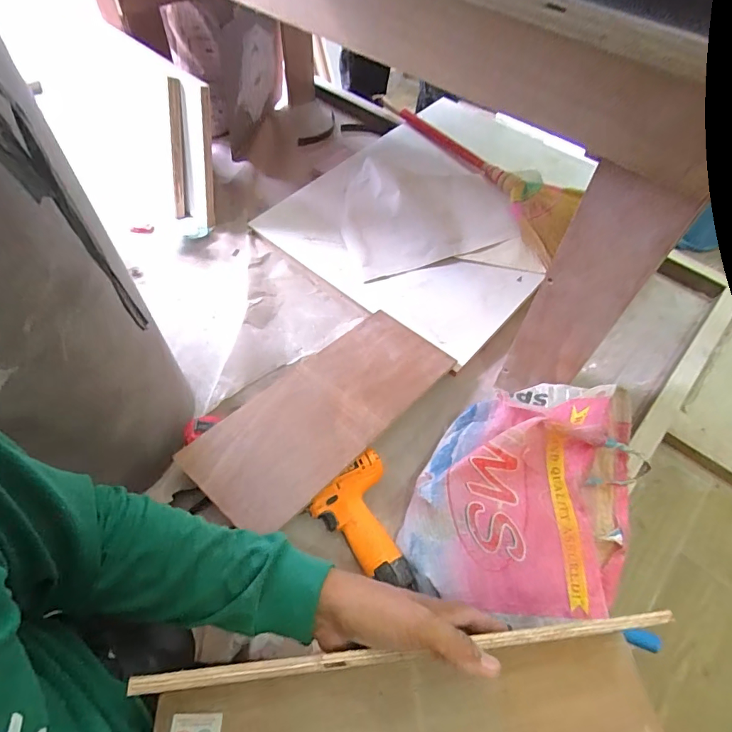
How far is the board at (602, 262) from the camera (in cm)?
57.9
